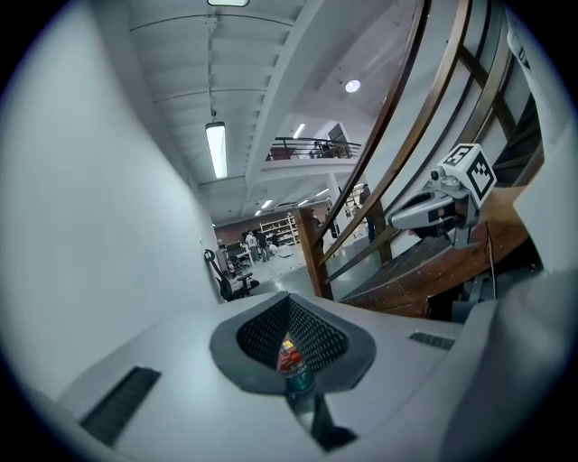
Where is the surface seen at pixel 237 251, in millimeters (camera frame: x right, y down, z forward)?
(-2152, 934, 5357)

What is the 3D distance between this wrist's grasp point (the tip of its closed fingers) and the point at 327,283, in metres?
1.426

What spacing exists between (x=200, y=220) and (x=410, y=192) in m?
3.359

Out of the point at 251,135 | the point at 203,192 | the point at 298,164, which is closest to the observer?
the point at 251,135

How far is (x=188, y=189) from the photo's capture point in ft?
5.714

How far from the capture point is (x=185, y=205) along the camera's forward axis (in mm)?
1496

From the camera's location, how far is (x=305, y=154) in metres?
3.730

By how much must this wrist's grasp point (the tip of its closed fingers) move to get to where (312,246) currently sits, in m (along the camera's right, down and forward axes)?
(0.231, 0.132, 1.257)

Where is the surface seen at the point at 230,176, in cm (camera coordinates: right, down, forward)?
(-131.6, -117.7, 281.2)

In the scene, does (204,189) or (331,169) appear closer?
(204,189)

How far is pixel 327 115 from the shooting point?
4.245 m

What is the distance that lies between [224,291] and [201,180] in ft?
7.368

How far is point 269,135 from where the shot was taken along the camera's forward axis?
159.3 centimetres

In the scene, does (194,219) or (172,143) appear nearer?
(172,143)

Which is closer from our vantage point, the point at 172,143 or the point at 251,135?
the point at 172,143

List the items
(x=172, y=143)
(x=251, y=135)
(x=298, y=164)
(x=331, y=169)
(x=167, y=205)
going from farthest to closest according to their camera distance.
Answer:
1. (x=331, y=169)
2. (x=298, y=164)
3. (x=251, y=135)
4. (x=172, y=143)
5. (x=167, y=205)

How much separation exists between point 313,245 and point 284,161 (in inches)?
104.72

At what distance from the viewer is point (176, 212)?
1.146 meters

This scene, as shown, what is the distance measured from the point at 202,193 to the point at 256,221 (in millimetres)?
3430

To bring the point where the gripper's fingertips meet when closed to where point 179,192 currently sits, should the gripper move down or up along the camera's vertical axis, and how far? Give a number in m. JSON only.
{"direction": "up", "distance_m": 0.478}

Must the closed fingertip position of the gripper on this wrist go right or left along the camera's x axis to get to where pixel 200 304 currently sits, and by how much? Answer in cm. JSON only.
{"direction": "left", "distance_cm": 85.8}

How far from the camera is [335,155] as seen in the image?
458.2cm

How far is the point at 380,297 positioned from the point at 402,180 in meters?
1.666

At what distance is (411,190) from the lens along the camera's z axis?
1455 millimetres

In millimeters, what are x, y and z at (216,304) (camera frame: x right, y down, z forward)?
(-974, 1015, 1552)

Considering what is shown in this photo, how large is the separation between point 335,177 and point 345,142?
1.994 meters

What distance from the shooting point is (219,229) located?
5554 millimetres
